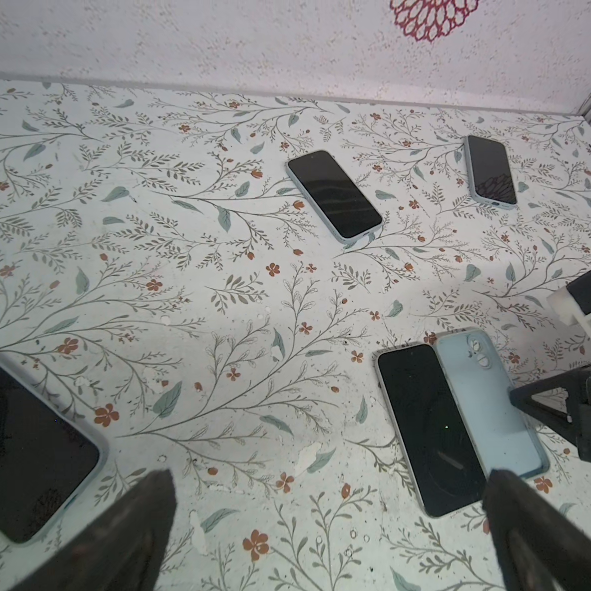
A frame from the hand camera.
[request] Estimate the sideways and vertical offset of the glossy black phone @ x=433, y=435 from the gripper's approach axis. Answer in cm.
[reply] right 10.5 cm, down 17.5 cm
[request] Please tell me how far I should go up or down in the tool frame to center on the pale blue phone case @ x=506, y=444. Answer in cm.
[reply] down 19.4 cm
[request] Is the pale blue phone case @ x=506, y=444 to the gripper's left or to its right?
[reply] right
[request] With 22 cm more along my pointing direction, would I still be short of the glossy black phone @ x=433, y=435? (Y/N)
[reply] N
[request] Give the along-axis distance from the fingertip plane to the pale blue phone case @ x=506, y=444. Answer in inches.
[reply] roughly 7.2 in
